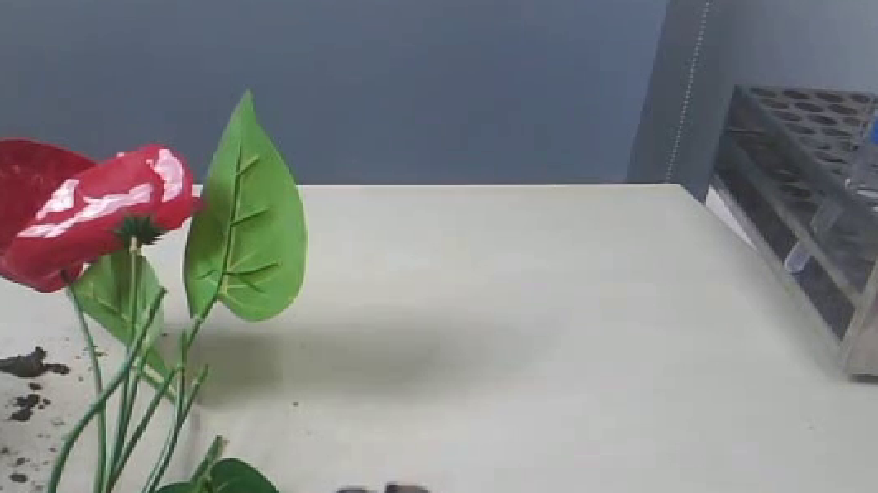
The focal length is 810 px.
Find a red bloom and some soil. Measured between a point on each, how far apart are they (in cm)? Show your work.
Red bloom: pixel (33, 209), depth: about 45.0 cm
Soil: pixel (27, 366), depth: about 47.4 cm
Gap in the image plane: about 8.8 cm
Depth gap = 47.4 - 45.0 = 2.4 cm
Distance = sqrt(gap in the image plane^2 + depth gap^2) = sqrt(8.8^2 + 2.4^2) = 9.1 cm
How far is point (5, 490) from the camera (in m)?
0.39
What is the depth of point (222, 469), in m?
0.39
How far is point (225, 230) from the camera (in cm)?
41.5
